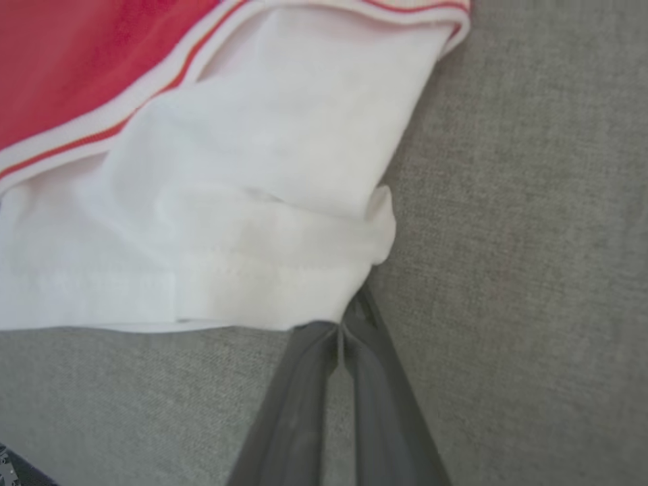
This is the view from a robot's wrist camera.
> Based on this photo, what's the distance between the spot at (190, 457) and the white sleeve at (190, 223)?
The vector from the spot at (190, 457) to the white sleeve at (190, 223) has a length of 7.5 cm.
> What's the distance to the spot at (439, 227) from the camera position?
Looking through the camera, the spot at (439, 227) is about 8.5 cm away.
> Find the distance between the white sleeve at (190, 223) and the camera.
The estimated depth of the white sleeve at (190, 223) from the camera is 9.2 cm.
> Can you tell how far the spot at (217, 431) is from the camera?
Relative to the camera, the spot at (217, 431) sits at a depth of 10.3 cm.
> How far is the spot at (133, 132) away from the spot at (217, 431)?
The spot at (133, 132) and the spot at (217, 431) sit about 9.2 cm from each other.
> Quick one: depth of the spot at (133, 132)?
The spot at (133, 132) has a depth from the camera of 9.7 cm.
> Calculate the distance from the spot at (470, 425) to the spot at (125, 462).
The distance of the spot at (470, 425) from the spot at (125, 462) is about 11.7 cm.
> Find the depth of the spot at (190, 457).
The camera is separated from the spot at (190, 457) by 10.7 cm.
